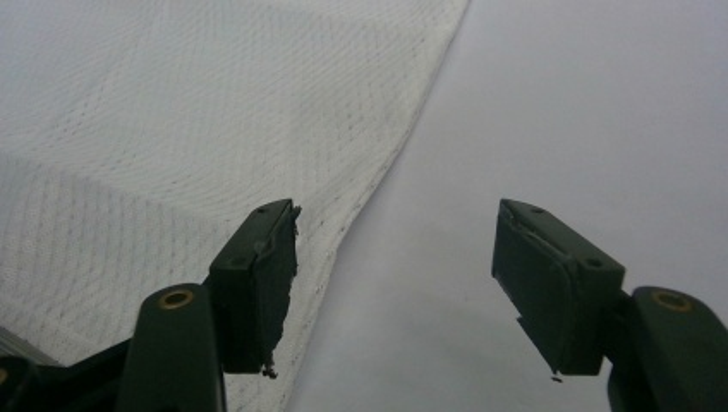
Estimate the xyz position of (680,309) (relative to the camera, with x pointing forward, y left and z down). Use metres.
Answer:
(0.065, -0.056, 0.018)

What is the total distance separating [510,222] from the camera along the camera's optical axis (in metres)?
0.093

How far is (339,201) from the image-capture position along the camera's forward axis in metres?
0.174

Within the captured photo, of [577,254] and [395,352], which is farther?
[395,352]

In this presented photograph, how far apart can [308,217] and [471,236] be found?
73 mm

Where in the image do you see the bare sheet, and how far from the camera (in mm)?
[600, 103], 196 mm

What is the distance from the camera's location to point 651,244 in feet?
0.523

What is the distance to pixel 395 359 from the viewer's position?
0.465ft

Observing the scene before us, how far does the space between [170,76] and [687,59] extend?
0.970 feet

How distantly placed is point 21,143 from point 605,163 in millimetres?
302

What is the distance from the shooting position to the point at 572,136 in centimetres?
18.7

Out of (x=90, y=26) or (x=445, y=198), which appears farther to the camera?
(x=90, y=26)

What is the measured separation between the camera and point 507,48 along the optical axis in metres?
0.218

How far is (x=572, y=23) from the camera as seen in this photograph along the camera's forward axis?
0.226 m

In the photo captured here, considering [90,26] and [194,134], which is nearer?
[194,134]

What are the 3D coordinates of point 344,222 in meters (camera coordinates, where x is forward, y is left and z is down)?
(0.169, 0.008, 0.007)

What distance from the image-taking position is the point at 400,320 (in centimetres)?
14.9

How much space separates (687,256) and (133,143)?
0.877 ft
